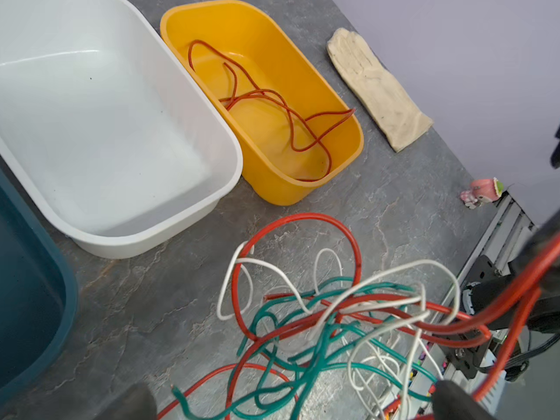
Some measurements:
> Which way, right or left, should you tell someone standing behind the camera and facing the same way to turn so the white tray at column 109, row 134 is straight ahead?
Left
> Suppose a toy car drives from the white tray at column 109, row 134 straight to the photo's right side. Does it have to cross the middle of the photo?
Yes
